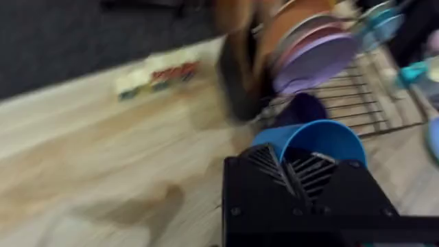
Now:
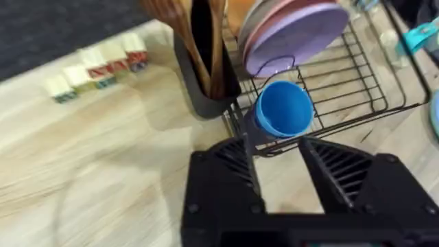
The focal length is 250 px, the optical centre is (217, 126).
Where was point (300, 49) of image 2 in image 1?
[317, 74]
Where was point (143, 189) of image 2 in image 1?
[185, 178]
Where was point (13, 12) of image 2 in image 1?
[46, 37]
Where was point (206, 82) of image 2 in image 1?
[248, 89]
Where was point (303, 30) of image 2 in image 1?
[321, 57]
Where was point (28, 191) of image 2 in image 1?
[89, 170]
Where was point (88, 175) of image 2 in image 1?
[139, 162]
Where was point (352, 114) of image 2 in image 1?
[358, 131]
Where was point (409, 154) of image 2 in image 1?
[411, 172]
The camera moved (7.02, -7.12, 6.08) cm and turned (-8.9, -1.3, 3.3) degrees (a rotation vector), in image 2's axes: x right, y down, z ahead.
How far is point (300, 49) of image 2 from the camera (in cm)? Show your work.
In image 1: (317, 74)
Lens distortion: small
Corrected for the turn = (317, 74) rotated by (8.9, 1.3, -3.3) degrees = (324, 25)
Parallax in x = 324 - 300 = 24 px
Pixels from centre = 324 - 217 = 107 px
Depth = (focal length * move right - pixels from centre * move ahead) / parallax = (250 * 7.02 - 107 * 6.08) / 24 = (1755 - 650.56) / 24 = 1104.44 / 24 = 46.0 cm
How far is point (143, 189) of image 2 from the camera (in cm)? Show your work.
In image 1: (185, 178)
Lens distortion: small
Corrected for the turn = (185, 178) rotated by (8.9, 1.3, -3.3) degrees = (193, 140)
Parallax in x = 193 - 143 = 50 px
Pixels from centre = 193 - 217 = -24 px
Depth = (focal length * move right - pixels from centre * move ahead) / parallax = (250 * 7.02 - (-24) * 6.08) / 50 = (1755 - (-145.92)) / 50 = 1900.92 / 50 = 38.0 cm
